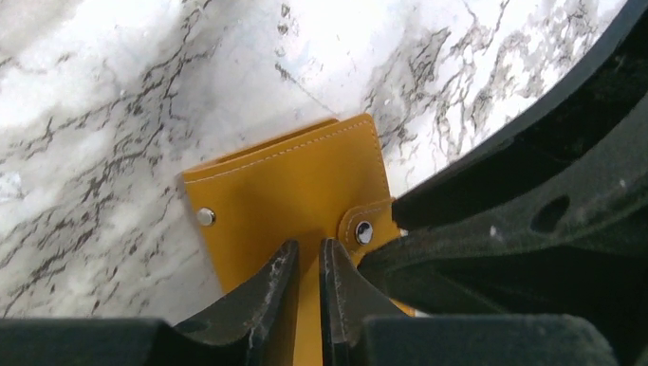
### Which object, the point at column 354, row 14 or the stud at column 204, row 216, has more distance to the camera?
The point at column 354, row 14

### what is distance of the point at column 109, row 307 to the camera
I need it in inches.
5.1 inches

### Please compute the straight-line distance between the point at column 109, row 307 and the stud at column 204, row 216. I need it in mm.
41 millimetres

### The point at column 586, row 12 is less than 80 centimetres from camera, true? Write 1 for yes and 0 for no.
1

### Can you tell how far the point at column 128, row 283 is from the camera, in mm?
133 millimetres

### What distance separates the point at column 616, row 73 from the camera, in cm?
9.9 centimetres

